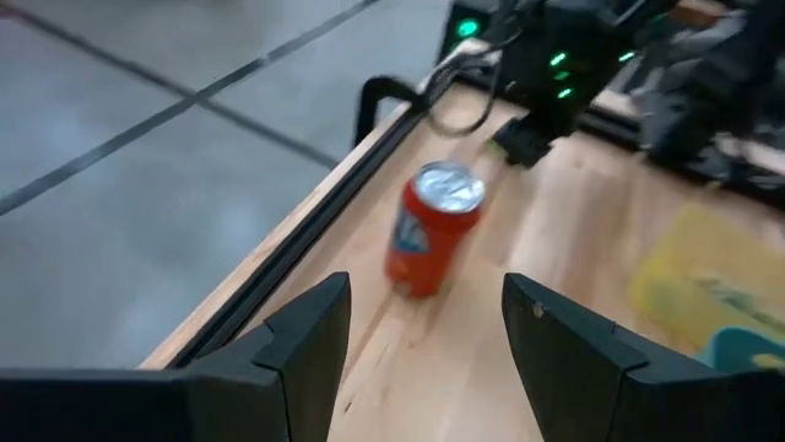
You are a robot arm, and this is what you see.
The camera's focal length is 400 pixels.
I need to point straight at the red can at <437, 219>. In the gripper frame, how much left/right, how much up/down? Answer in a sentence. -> To line the gripper up with the red can at <437, 219> in its own frame, it should move 2.2 centimetres right and 4.5 centimetres down.
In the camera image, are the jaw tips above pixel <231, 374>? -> Yes.
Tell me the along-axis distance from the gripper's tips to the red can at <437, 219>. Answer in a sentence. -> Along the tool axis, the red can at <437, 219> sits beyond the tool tip by 19.2 centimetres.
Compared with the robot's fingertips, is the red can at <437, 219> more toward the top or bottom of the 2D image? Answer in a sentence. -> The red can at <437, 219> is closer to the top edge than the robot's fingertips.
